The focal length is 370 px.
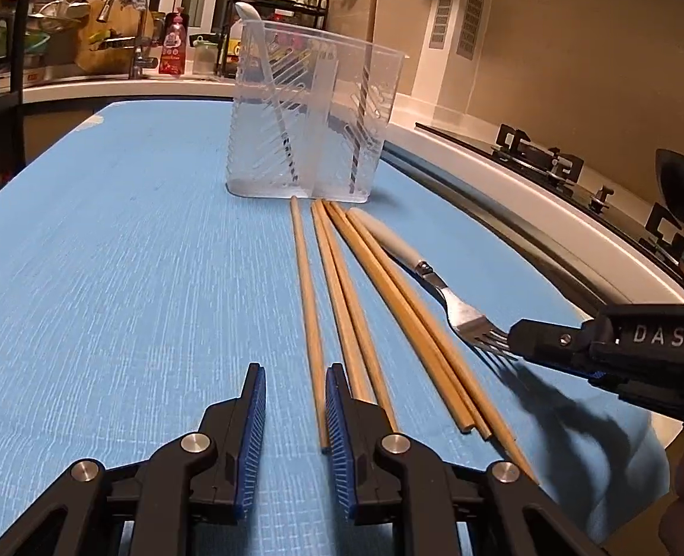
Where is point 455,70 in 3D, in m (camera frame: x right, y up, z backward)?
(0.405, 0.697, -1.059)

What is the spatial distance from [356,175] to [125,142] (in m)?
0.305

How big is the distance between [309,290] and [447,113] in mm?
1164

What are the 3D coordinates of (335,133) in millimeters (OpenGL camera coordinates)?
(-4, 132, -315)

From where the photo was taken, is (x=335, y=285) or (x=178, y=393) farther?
(x=335, y=285)

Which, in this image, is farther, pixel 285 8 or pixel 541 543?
pixel 285 8

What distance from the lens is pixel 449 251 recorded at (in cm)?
30.2

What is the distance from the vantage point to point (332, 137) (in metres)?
0.316

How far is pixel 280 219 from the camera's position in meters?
0.283

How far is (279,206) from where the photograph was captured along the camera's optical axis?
304 millimetres

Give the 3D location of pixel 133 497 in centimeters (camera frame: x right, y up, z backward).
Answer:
(-4.1, -4.5, -5.5)

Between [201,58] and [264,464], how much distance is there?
4.958 ft

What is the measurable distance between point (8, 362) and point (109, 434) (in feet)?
0.208

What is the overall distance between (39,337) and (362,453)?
0.148 metres

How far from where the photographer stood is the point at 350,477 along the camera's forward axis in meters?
0.070

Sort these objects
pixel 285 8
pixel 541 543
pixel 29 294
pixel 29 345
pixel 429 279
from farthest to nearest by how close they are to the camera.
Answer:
pixel 285 8 → pixel 429 279 → pixel 29 294 → pixel 29 345 → pixel 541 543

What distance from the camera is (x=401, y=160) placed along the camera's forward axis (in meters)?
0.636

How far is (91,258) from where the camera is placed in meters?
0.179

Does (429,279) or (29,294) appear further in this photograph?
(429,279)

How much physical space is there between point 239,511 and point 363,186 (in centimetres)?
33.1

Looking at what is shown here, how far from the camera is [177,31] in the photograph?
1.046 m

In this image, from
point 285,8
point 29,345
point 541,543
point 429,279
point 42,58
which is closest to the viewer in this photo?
point 541,543

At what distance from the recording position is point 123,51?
0.942 m
